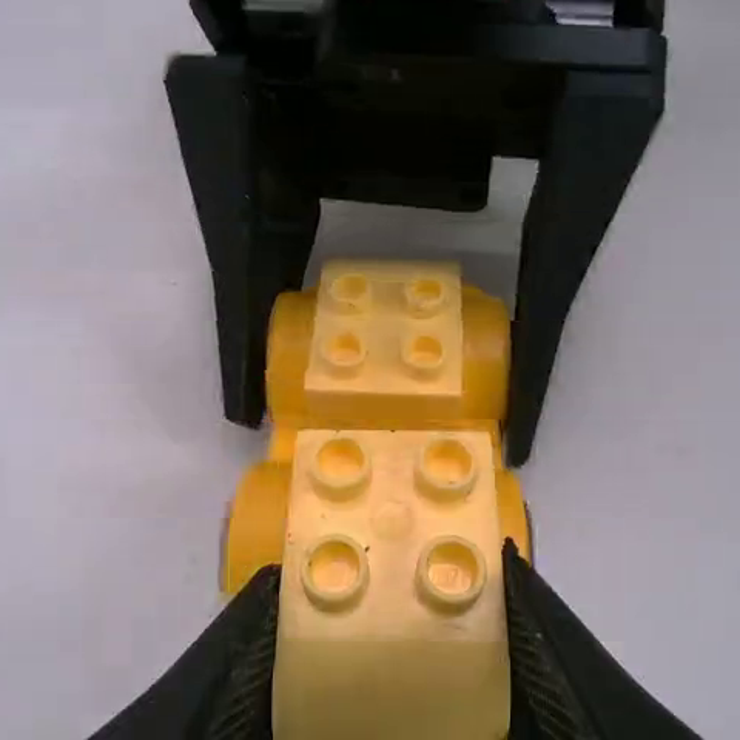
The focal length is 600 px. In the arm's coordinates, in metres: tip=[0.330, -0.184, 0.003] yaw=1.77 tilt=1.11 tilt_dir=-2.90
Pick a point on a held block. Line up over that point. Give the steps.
Held block: pixel (389, 615)
Where the gripper would land: (394, 594)
Error right in the picture ≈ 0.000 m
Error up in the picture ≈ -0.006 m
Picture right, in the arm's axes = (cos(yaw), sin(yaw)) = (cos(1.77), sin(1.77)) = (-0.198, 0.980)
Picture up, in the arm's axes = (-sin(yaw), cos(yaw)) = (-0.980, -0.198)
Move = error right · picture right + error up · picture up = 0.000 · (-0.198, 0.980) + (-0.006) · (-0.980, -0.198) = (0.006, 0.001) m
New position = tip + move = (0.330, -0.184) + (0.006, 0.001) = (0.336, -0.183) m
Length of the move = √(0.006² + 0.001²) = 0.006 m
Lined up before moving (within 0.02 m)? 0.006 < 0.02, so yes
